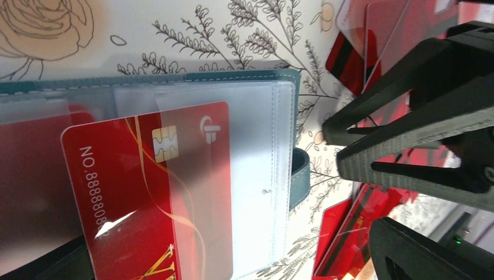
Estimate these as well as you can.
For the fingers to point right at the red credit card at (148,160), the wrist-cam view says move up.
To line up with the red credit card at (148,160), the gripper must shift left.
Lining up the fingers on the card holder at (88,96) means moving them 5 cm left and 5 cm up.
